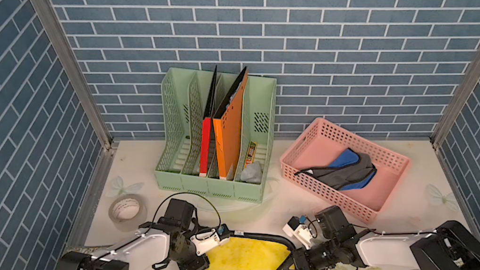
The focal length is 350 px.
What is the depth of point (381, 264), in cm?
66.8
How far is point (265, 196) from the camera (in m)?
1.076
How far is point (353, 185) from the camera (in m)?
1.037
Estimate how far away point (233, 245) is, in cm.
96.4
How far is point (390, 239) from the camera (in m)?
0.628
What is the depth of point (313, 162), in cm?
117.1
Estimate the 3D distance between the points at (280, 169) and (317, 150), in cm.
18.1
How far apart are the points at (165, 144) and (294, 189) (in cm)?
42.9
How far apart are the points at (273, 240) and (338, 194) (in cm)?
23.0
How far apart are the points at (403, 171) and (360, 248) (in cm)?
44.1
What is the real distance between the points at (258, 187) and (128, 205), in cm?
39.5
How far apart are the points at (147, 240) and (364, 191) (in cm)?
69.8
